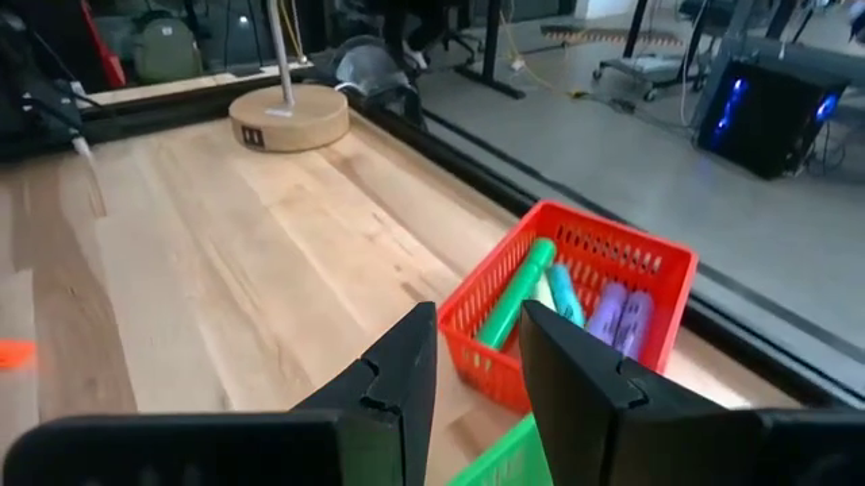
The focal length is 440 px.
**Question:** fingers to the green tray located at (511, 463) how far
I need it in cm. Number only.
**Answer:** 11.1

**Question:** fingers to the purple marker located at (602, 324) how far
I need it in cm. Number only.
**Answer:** 17.8

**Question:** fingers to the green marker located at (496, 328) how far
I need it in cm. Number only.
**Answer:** 16.9

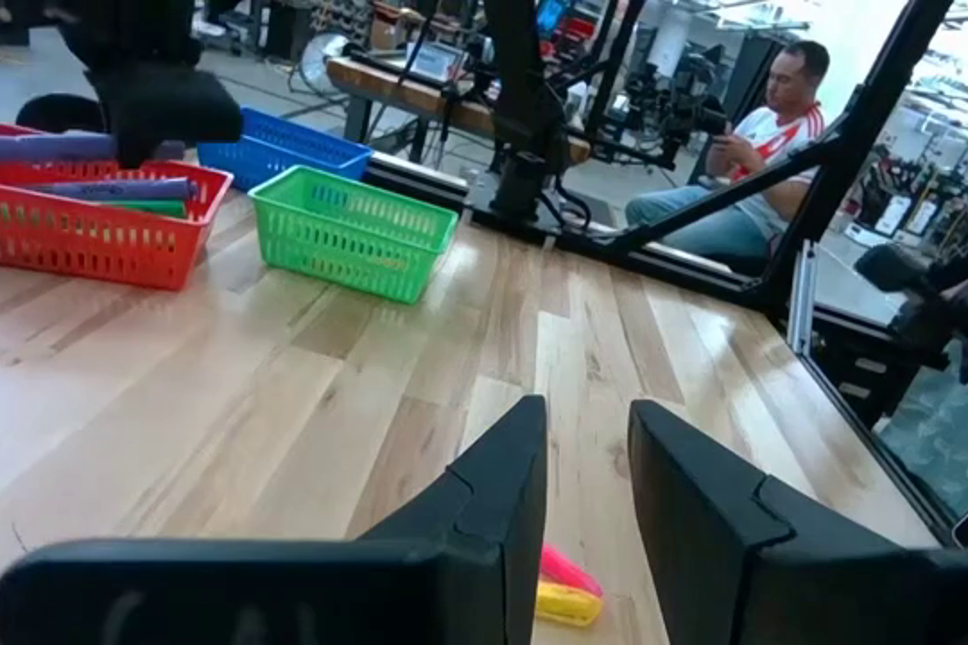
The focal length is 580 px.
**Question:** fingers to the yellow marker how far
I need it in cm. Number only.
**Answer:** 19.2

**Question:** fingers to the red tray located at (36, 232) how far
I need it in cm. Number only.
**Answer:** 40.6

